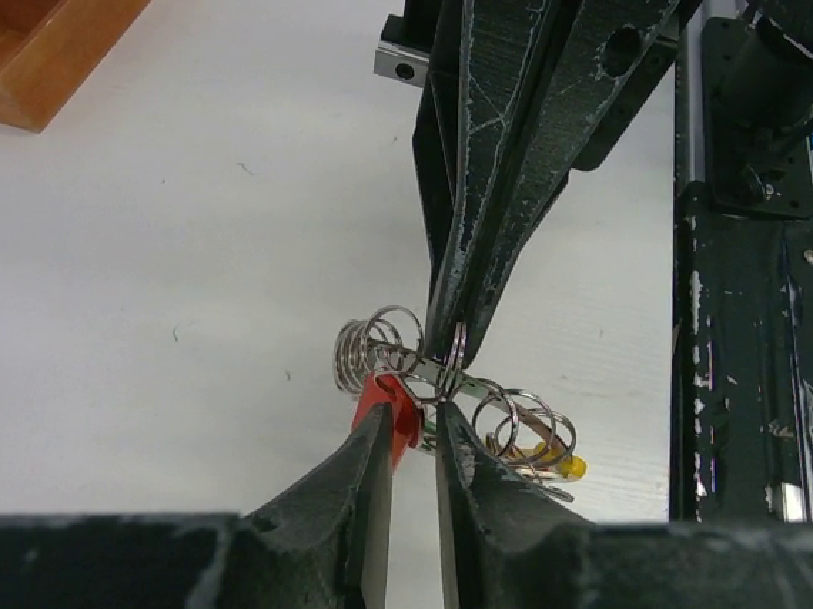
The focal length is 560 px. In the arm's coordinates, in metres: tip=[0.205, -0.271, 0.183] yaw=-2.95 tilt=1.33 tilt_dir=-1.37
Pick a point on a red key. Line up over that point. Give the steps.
Red key: at (381, 391)
Where the gripper would land: (412, 413)
Gap right in the picture ≈ -0.008 m
Gap up in the picture ≈ 0.007 m
Picture right, in the arm's axes = (cos(yaw), sin(yaw)) = (cos(-2.95), sin(-2.95)) = (-0.982, -0.190)
Picture up, in the arm's axes = (-sin(yaw), cos(yaw)) = (0.190, -0.982)
Move = gap right · picture right + gap up · picture up = -0.008 · (-0.982, -0.190) + 0.007 · (0.190, -0.982) = (0.009, -0.005) m
Goal = tip + move = (0.205, -0.271) + (0.009, -0.005) = (0.214, -0.276) m
Distance to move = √(0.009² + (-0.005)²) = 0.010 m
Lined up before the move (within 0.02 m)? 0.010 < 0.02, so yes
